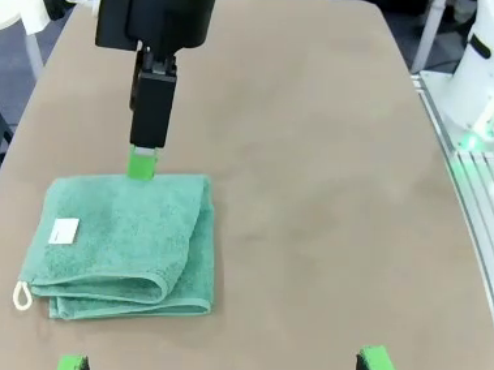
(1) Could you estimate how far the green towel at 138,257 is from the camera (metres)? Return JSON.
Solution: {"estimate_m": 0.480}
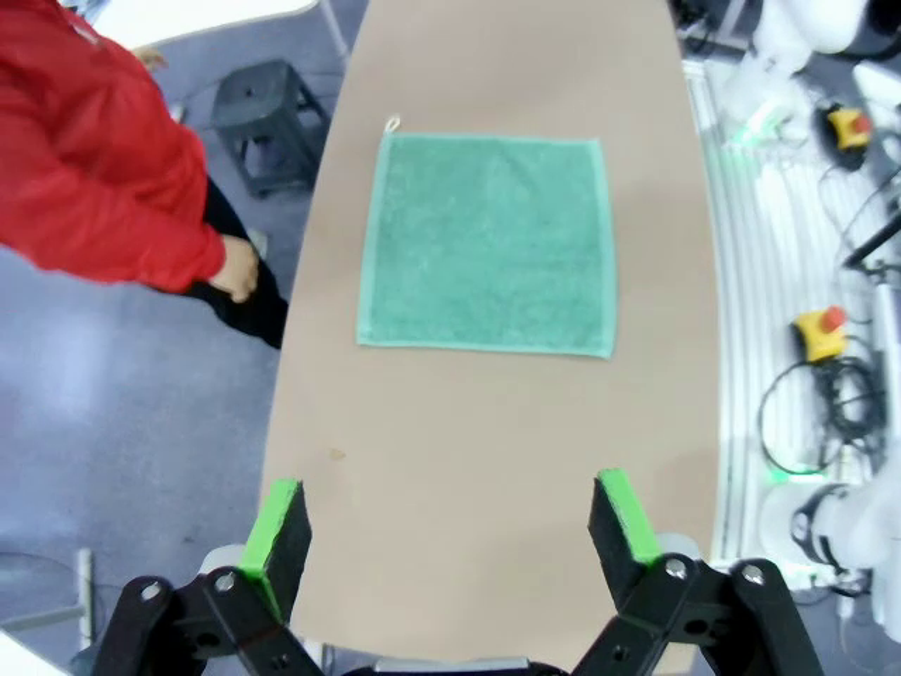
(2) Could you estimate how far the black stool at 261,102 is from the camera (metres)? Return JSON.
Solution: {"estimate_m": 1.402}
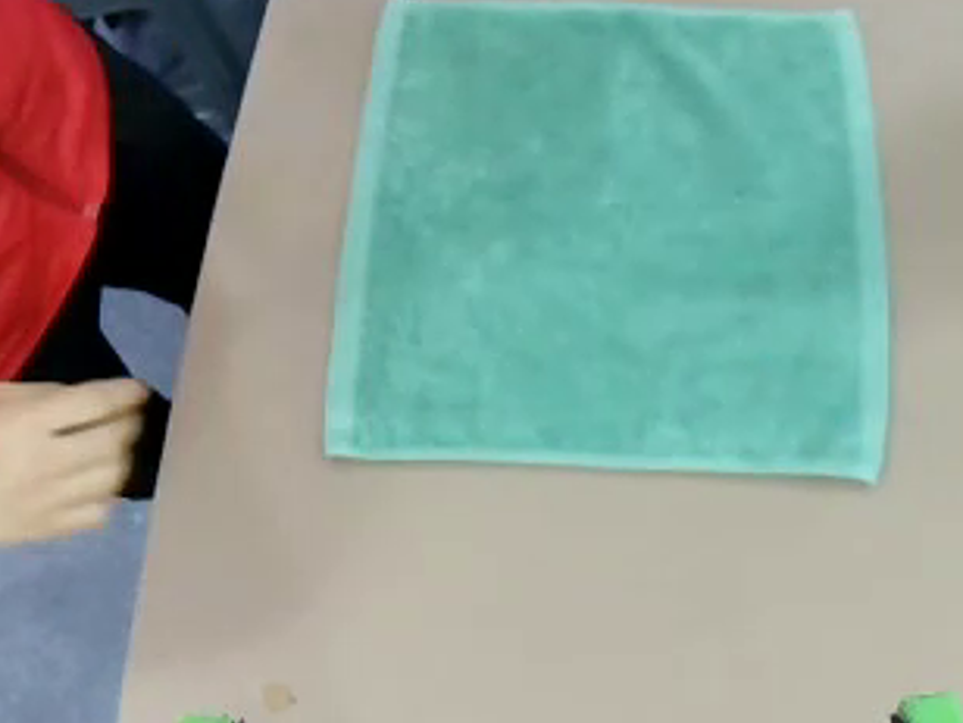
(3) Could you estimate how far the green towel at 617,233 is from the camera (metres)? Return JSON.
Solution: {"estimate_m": 0.715}
